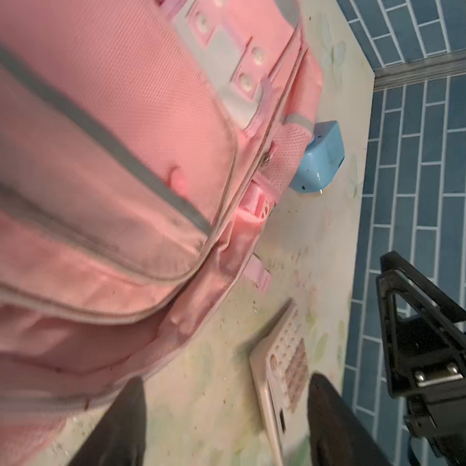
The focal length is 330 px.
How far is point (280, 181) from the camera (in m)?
0.312
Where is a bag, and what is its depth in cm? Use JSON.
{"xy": [48, 76], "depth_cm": 14.6}
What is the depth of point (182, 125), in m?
0.207
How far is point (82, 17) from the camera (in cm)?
15.7
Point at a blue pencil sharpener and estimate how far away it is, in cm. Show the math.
Location: (323, 157)
Endpoints: (308, 192), (337, 123)
Size in the image = √((337 − 308)² + (192 − 123)²) = 75 px
Real size ≈ 9.3 cm
Distance from the camera = focal length × real size ÷ size in the image = 330 × 9.3 ÷ 75 = 40.9 cm
